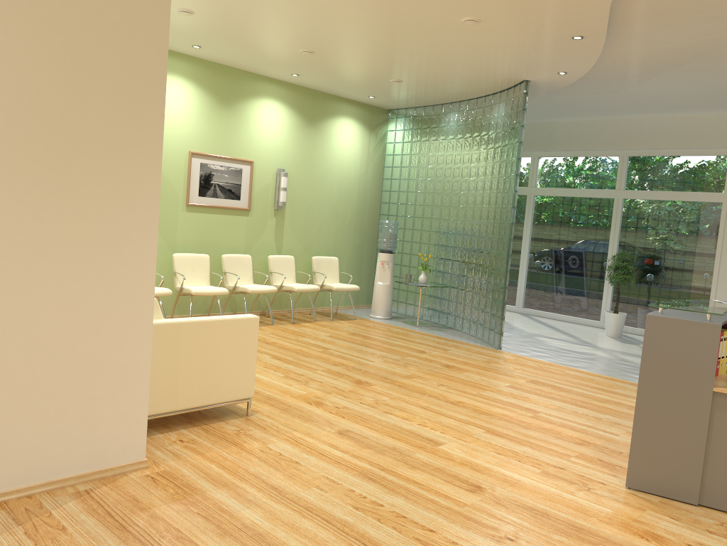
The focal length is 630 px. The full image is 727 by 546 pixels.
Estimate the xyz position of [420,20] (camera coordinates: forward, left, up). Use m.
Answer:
(5.79, -0.53, 2.31)

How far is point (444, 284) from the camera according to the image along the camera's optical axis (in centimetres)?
952

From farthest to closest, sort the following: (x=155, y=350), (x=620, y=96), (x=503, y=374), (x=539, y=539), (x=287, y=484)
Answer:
(x=620, y=96) > (x=503, y=374) > (x=155, y=350) > (x=287, y=484) > (x=539, y=539)

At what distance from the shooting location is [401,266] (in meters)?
10.3

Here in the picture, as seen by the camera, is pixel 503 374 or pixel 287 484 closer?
pixel 287 484

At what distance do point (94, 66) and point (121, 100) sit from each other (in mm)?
198

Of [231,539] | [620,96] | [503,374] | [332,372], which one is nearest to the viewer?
[231,539]

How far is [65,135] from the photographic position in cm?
306

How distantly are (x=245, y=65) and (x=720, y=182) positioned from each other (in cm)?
715

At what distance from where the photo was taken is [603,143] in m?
10.6

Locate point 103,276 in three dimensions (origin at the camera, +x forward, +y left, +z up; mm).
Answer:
(3272, 1352, -20)

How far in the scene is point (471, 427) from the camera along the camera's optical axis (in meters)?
4.78

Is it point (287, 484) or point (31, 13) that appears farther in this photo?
point (287, 484)

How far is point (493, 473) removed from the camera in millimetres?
3923

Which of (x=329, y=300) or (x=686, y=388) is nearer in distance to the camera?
(x=686, y=388)

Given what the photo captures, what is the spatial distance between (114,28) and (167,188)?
4873 millimetres

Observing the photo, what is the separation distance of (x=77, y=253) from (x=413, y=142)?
759 cm

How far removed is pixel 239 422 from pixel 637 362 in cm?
557

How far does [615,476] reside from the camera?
4036 mm

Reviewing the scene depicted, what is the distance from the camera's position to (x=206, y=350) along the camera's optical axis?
4.27 metres

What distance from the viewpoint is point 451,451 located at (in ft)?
13.9

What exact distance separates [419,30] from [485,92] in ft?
8.87

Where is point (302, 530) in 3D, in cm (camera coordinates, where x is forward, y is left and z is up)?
(302, 29, -123)
